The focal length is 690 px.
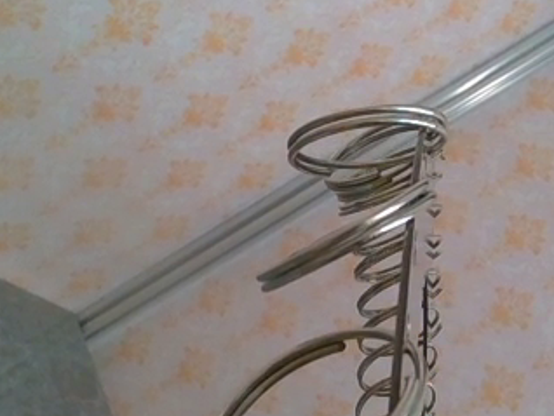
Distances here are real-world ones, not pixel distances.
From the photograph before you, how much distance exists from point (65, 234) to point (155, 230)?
111mm

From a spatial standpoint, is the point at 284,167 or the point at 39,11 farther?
the point at 284,167

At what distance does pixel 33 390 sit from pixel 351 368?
34.4 cm

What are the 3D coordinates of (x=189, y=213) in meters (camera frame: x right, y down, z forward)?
(-0.106, 0.008, 0.859)

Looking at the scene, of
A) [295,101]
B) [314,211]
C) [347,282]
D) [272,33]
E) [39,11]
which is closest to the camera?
[39,11]

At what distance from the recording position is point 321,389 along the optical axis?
793 mm

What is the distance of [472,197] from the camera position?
83.1 cm

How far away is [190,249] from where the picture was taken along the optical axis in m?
0.90

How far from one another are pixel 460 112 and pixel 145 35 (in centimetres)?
42.8

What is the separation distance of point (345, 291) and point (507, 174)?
24.6 cm

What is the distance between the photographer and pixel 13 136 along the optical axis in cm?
65.7

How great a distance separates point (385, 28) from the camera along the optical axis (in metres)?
0.75

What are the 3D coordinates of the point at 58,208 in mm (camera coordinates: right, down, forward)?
(-230, 2, 755)

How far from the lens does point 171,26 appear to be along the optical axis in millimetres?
640

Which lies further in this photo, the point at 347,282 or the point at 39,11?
the point at 347,282

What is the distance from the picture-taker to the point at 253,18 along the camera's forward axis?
67.1 centimetres

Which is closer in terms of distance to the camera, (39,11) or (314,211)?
(39,11)

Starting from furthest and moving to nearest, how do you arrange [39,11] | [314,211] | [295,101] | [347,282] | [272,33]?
[314,211]
[347,282]
[295,101]
[272,33]
[39,11]

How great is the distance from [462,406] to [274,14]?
457 mm

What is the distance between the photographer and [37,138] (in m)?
0.67

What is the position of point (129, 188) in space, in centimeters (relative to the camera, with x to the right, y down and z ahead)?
(-16.0, -1.9, 78.0)

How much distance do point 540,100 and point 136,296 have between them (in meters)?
0.58

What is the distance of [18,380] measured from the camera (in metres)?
0.68
